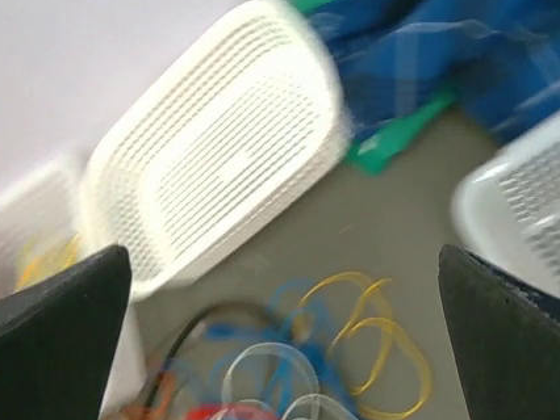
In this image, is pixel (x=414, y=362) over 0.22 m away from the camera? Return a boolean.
true
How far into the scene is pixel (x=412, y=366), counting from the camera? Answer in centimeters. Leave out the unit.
50.2
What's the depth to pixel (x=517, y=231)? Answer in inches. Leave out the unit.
18.1
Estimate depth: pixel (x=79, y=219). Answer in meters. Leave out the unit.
0.646
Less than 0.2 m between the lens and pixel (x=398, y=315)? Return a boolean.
false
